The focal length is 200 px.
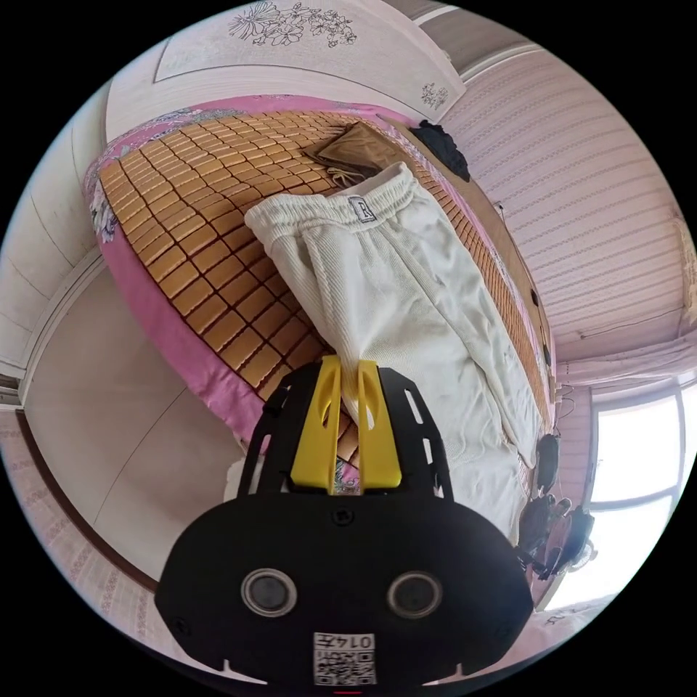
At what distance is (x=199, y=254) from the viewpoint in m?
0.154

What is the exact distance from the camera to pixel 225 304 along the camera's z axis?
0.167 metres

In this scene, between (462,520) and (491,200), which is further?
(491,200)

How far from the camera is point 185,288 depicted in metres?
0.147

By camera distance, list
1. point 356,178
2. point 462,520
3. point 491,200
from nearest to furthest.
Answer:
point 462,520, point 356,178, point 491,200

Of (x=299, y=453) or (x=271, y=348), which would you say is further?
(x=271, y=348)

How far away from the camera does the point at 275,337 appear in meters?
0.188

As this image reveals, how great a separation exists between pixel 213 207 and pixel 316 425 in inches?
9.97

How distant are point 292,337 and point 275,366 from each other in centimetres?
3.3

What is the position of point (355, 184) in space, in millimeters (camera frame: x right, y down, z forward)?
(5, -281, 268)

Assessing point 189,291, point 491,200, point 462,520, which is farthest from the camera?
point 491,200

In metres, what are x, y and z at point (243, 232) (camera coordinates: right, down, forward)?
(-0.117, -0.133, 0.181)

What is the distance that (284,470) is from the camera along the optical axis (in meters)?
0.061

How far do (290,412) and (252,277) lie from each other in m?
0.162

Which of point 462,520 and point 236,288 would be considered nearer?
point 462,520

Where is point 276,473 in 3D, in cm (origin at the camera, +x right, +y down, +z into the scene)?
(-2.5, 3.9, 6.0)

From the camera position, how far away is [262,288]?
18.8cm

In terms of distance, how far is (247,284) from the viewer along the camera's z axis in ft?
0.592

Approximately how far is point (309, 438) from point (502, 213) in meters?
1.935

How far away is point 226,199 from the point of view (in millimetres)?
170

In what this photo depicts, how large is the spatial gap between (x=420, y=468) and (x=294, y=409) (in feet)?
0.180

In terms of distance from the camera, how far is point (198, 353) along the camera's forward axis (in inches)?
6.04

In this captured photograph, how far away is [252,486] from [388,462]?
48 millimetres
